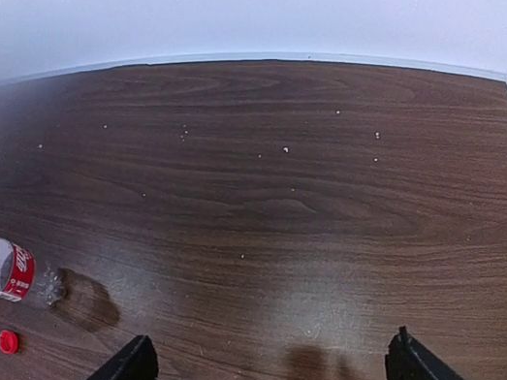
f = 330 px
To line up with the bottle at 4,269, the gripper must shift left.
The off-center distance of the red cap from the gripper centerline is 0.336 meters left.
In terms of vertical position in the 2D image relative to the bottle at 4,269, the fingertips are further down.
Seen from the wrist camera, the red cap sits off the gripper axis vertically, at 0.220 meters down.
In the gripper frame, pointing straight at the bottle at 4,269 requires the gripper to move down.
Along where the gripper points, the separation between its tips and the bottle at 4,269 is 0.124 meters.
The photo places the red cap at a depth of 0.300 meters.
